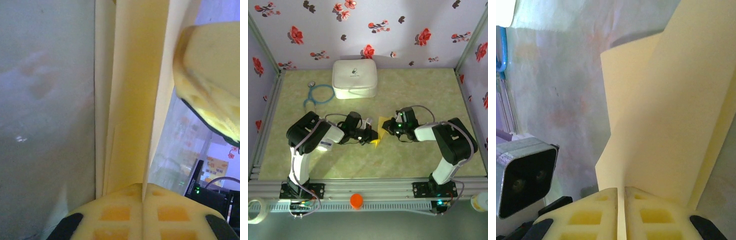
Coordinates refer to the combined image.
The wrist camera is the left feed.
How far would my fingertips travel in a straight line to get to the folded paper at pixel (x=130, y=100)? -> roughly 4.5 cm
